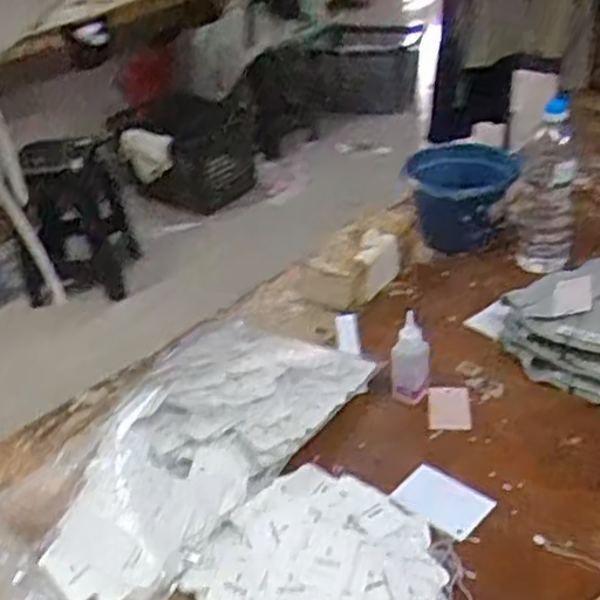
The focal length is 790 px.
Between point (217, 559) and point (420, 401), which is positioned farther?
point (420, 401)

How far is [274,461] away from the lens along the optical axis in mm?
916

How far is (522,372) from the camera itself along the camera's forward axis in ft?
3.448

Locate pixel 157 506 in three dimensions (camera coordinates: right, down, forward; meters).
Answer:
(-0.154, 0.224, 0.847)

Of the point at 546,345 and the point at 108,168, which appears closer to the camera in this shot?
the point at 546,345

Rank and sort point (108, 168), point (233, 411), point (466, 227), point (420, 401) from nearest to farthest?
point (233, 411), point (420, 401), point (466, 227), point (108, 168)

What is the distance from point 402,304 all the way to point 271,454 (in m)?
0.410

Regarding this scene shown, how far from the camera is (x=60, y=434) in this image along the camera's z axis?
1038mm

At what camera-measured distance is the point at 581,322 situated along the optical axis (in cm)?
100.9

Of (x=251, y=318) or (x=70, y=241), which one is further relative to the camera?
(x=70, y=241)

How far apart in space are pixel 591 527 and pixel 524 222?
0.565 m

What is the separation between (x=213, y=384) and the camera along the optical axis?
0.954 m

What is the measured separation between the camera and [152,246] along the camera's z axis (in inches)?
106.24

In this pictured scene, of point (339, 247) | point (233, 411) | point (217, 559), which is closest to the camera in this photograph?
point (217, 559)

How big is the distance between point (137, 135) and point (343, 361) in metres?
1.883

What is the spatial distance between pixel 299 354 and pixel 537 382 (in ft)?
1.019

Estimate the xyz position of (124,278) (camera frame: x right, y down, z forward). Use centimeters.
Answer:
(-59.9, -7.4, 268.6)

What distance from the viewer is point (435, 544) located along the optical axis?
0.837 metres

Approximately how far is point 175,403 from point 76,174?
167.3cm

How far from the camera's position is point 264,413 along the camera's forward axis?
0.940m

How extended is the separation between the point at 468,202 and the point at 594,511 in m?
0.560

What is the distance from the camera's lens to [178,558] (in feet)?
2.607

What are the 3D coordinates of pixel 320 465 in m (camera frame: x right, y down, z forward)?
(0.024, 0.196, 0.929)
